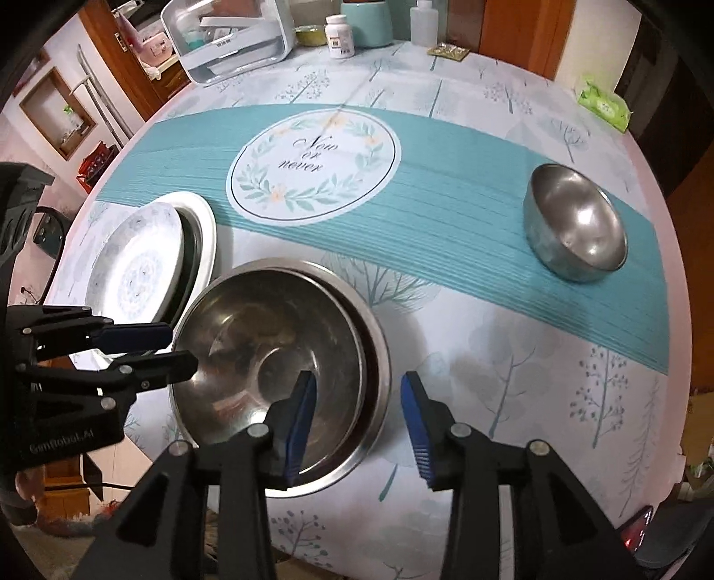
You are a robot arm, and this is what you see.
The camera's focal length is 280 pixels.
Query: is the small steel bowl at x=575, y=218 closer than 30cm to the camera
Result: yes
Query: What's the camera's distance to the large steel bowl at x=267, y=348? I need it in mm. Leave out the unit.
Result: 174
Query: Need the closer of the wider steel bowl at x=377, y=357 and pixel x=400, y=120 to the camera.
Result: wider steel bowl at x=377, y=357
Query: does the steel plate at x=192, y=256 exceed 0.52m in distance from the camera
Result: no
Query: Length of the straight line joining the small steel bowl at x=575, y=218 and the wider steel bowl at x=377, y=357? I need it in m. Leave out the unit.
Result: 0.221
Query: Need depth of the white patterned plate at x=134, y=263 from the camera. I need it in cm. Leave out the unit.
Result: 23.5
